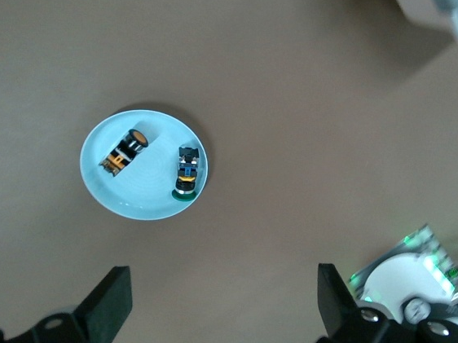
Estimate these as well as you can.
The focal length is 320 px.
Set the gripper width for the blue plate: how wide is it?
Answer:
Roughly 0.185 metres.
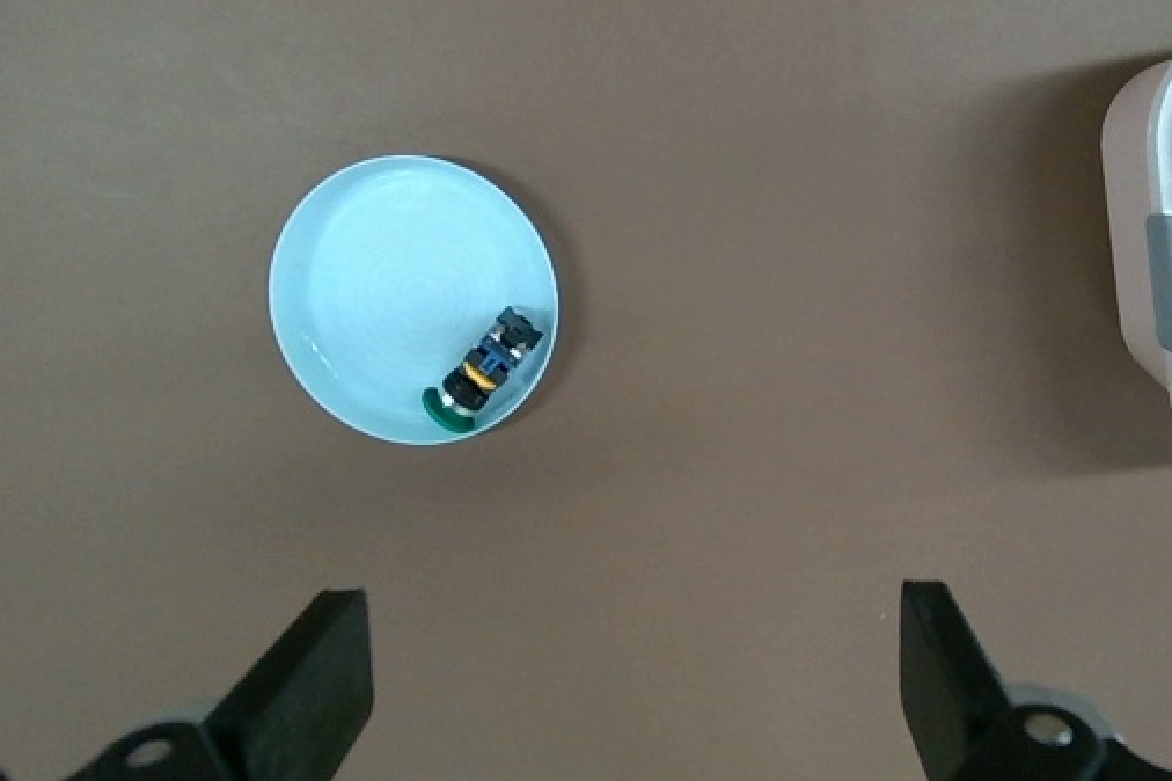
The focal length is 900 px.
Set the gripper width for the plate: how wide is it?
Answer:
Roughly 0.184 metres.
